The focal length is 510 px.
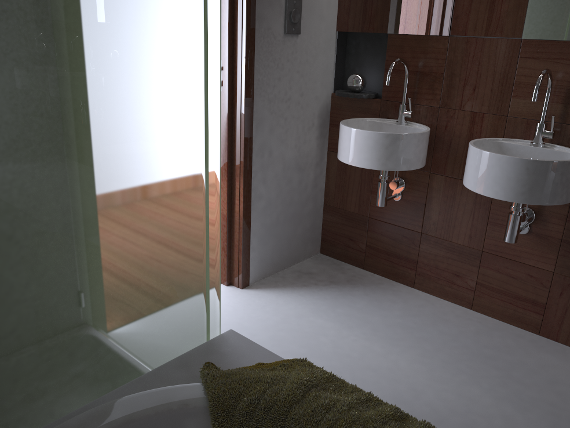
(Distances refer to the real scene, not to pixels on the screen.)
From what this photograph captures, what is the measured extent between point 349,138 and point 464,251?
2.64ft

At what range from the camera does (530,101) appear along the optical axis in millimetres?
2155

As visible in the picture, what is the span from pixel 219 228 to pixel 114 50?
0.52 metres

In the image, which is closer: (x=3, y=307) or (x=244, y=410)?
(x=3, y=307)

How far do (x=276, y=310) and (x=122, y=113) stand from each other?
159 centimetres

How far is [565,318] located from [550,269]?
23cm

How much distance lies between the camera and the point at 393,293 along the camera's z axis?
268 centimetres

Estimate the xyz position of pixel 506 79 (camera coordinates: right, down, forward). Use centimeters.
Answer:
(95, -57, 220)

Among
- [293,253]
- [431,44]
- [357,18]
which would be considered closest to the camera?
[431,44]

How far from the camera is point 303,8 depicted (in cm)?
247

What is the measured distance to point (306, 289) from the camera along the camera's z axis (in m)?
2.68

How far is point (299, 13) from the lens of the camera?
2424mm

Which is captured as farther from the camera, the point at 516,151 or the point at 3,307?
the point at 516,151

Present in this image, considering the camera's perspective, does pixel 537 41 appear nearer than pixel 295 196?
Yes

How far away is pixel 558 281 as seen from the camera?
7.36ft

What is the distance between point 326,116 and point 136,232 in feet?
6.09

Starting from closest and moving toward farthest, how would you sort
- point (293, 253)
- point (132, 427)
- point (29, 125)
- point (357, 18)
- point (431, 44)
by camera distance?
point (29, 125) < point (132, 427) < point (431, 44) < point (357, 18) < point (293, 253)

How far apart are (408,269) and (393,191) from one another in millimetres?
427

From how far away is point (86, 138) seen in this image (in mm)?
1004

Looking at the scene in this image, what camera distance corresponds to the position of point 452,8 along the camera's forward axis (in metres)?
2.28

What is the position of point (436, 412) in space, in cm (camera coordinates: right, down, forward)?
(54, 71, 184)

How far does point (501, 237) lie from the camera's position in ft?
7.75

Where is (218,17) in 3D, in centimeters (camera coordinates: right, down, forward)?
(-15, -45, 117)
